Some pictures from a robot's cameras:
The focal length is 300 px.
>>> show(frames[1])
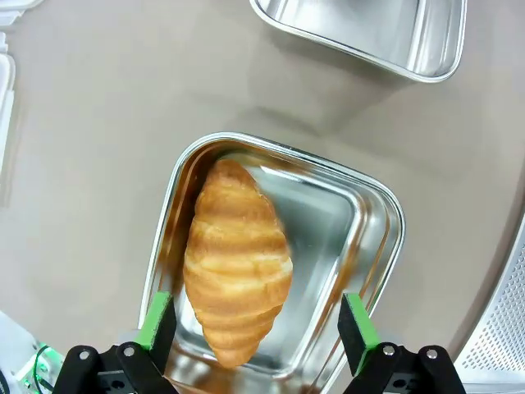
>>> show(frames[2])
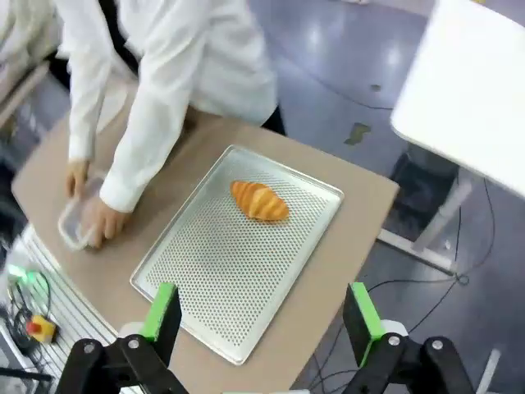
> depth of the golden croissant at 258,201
59.7cm.
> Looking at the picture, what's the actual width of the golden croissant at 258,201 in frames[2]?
7.4cm.
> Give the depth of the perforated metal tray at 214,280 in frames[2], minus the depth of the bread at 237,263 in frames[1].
41.5cm.
